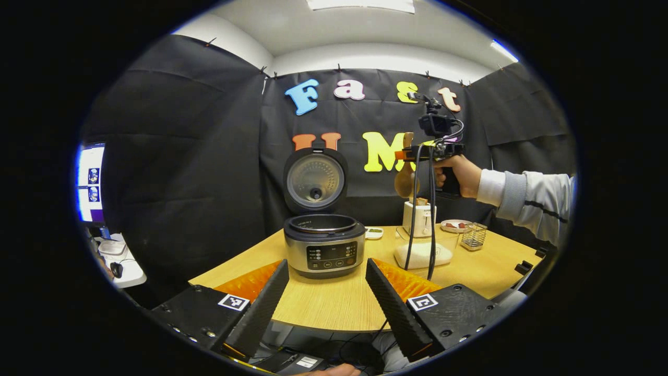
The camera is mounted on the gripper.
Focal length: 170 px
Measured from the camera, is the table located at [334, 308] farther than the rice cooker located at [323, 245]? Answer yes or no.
no
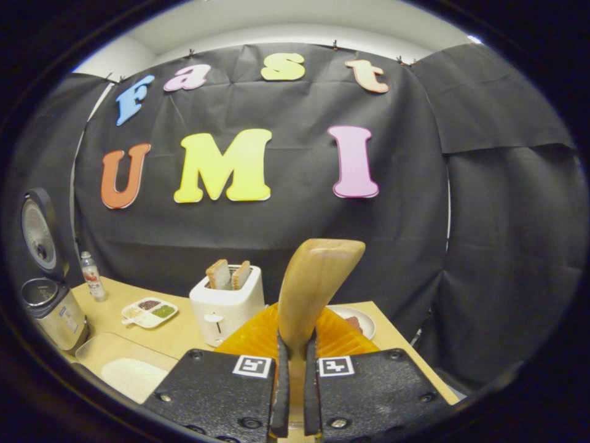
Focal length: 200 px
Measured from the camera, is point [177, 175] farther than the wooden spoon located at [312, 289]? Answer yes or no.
yes
